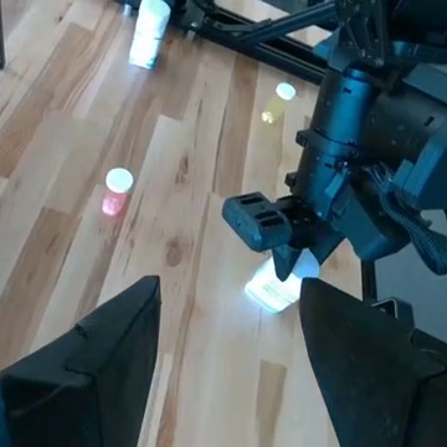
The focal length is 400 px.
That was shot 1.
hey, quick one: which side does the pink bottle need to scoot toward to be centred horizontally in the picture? right
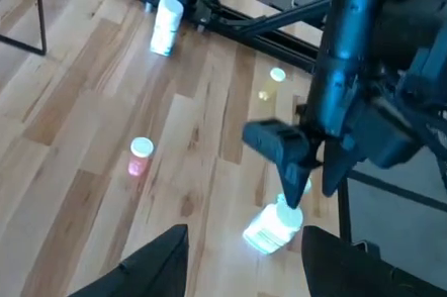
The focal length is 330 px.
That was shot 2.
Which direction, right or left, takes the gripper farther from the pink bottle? right
